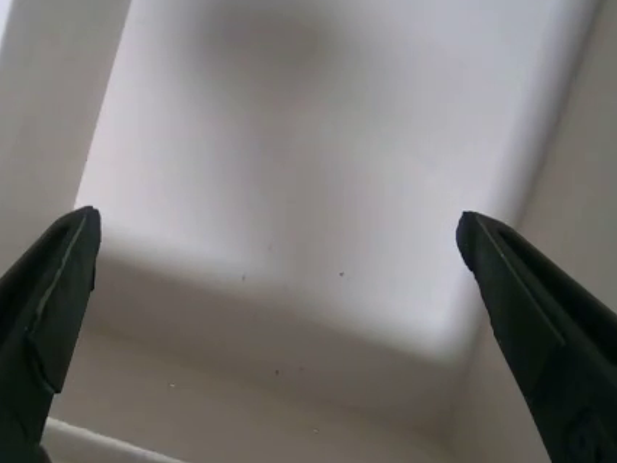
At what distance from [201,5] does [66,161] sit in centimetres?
15.0

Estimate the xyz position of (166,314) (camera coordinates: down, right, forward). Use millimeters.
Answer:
(65, -111, 358)

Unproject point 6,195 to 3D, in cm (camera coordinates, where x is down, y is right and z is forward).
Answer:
(-2.1, -17.5, 25.6)

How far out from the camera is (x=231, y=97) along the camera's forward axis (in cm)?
35.5

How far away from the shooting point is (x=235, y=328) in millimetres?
365

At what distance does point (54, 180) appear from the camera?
30.6cm

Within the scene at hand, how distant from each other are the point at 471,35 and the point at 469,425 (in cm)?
27.3

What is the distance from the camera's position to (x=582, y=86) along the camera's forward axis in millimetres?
335

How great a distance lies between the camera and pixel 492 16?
0.344m

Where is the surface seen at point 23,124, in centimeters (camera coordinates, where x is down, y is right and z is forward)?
(-6.1, -16.1, 25.1)

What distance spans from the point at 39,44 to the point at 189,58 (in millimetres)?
122

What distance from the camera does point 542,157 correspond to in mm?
356

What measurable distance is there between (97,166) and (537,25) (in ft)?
1.075

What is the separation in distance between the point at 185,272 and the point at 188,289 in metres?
0.014

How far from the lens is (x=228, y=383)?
355 mm

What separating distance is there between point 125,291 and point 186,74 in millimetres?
172

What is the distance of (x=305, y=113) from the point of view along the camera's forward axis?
361 mm

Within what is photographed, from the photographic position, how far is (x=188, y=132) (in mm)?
354
